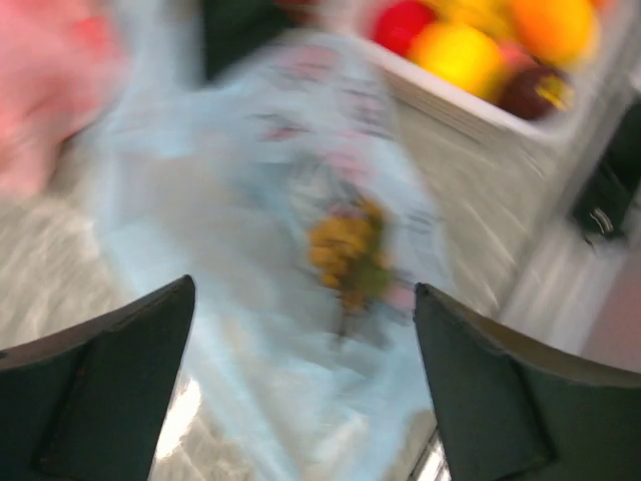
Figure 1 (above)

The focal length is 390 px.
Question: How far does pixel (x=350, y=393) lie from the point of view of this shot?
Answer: 41.3cm

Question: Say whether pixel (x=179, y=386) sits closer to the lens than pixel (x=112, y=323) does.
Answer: no

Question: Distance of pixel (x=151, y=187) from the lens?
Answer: 44.3cm

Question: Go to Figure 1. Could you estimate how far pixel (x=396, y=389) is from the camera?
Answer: 41.6cm

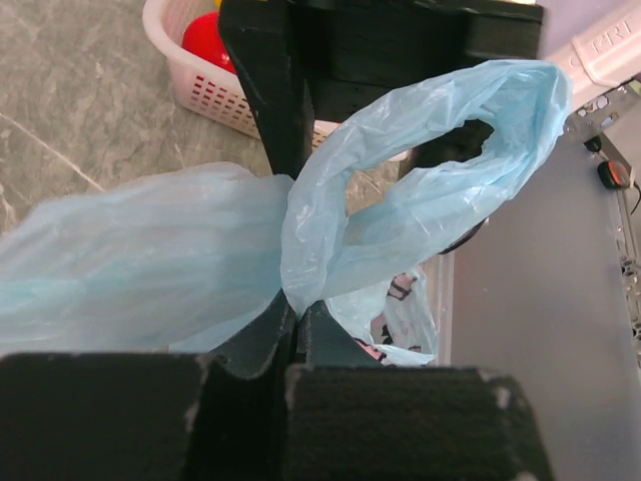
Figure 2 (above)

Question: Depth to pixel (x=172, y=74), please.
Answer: 34.7cm

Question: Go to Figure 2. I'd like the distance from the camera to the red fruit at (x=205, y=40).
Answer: 35.3cm

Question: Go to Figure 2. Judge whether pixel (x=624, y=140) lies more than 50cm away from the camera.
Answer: yes

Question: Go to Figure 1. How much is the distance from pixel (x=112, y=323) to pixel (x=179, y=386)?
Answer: 34.8cm

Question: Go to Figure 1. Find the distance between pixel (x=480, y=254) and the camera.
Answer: 44.8cm

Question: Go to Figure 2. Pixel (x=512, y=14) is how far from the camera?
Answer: 10.6cm

